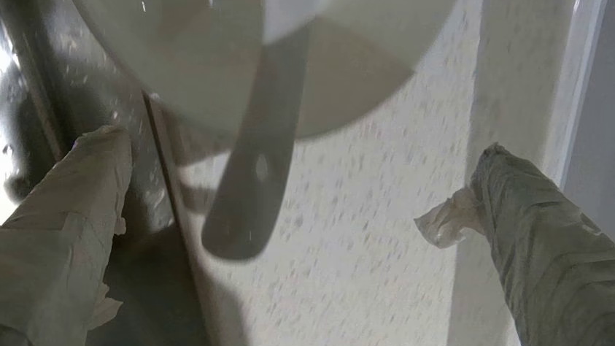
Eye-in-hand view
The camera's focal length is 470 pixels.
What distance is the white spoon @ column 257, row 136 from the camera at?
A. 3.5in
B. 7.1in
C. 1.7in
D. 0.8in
B.
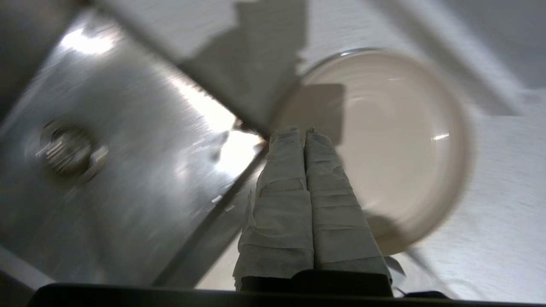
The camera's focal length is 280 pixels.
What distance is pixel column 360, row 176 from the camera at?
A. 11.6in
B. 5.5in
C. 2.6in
A.
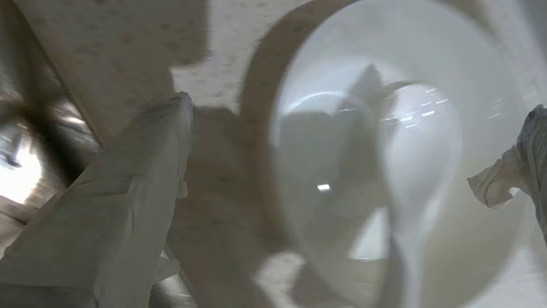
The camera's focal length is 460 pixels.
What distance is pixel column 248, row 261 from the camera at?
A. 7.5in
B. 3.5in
A.
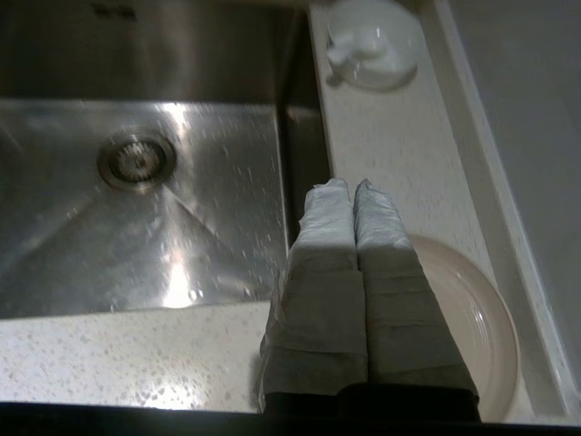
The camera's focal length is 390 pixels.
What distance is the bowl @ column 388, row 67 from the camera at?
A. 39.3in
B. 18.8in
B.
